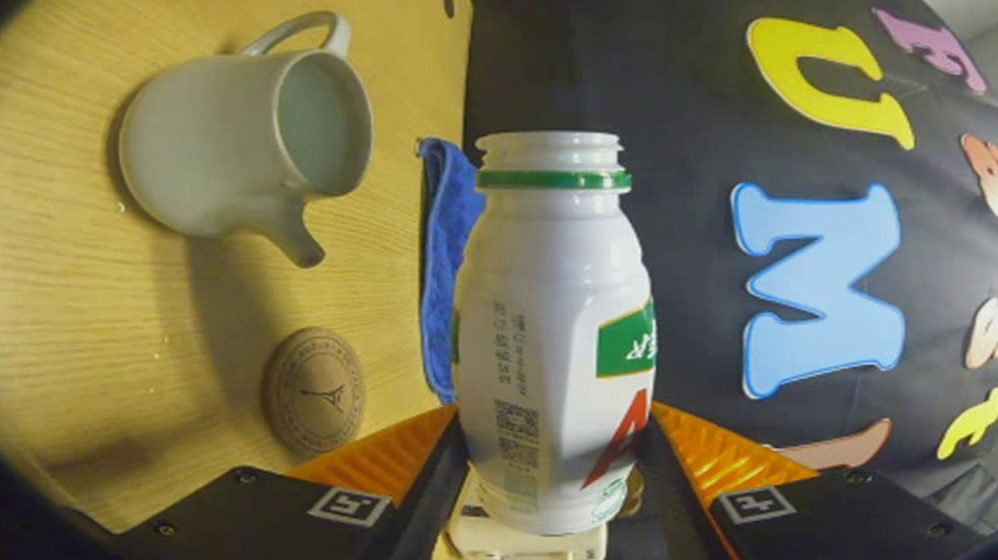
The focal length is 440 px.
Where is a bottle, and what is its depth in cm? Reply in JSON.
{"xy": [555, 340], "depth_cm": 9.8}
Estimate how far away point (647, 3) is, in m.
0.571
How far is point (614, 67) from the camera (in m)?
0.568
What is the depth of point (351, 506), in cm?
7.2
